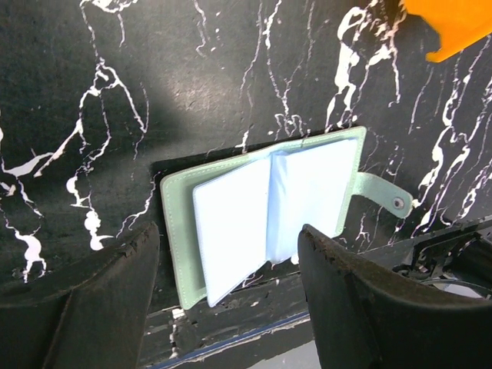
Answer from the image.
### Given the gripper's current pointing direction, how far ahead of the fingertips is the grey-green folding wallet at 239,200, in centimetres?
Looks like 4.8 centimetres.

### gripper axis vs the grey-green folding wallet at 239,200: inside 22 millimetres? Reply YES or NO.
NO

